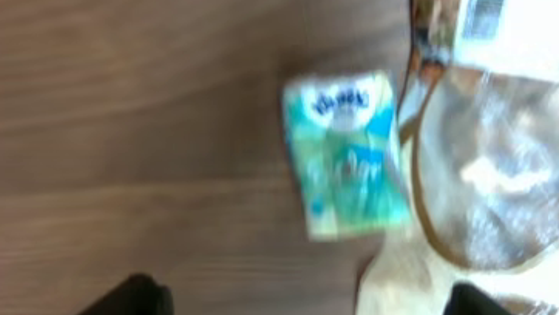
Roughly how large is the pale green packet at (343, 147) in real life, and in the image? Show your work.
Actual size ~ 7.3 cm
Edge pixels: (334, 77), (356, 233)
Size in the image = sqrt((356 - 334)**2 + (233 - 77)**2) = 158 px
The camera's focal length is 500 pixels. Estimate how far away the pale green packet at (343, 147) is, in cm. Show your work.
Depth = focal length * actual size / size in the image = 500 * 7.3 / 158 = 23.1 cm
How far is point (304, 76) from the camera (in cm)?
25.4
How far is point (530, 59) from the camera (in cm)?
20.2
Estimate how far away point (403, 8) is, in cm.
24.2
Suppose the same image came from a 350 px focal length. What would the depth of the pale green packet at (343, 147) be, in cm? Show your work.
Depth = focal length * actual size / size in the image = 350 * 7.3 / 158 = 16.2 cm
